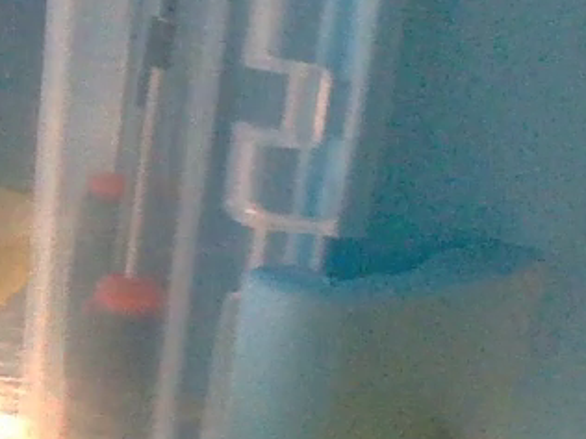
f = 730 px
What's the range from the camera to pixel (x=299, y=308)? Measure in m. 0.079
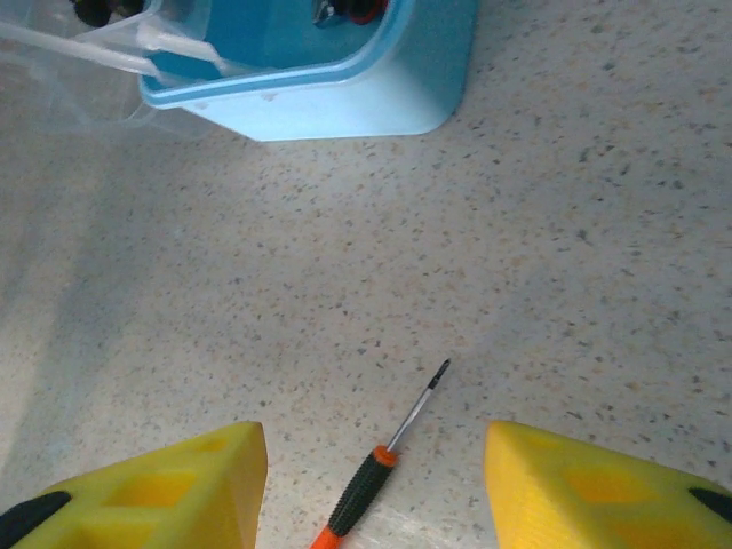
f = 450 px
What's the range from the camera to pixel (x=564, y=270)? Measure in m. 0.174
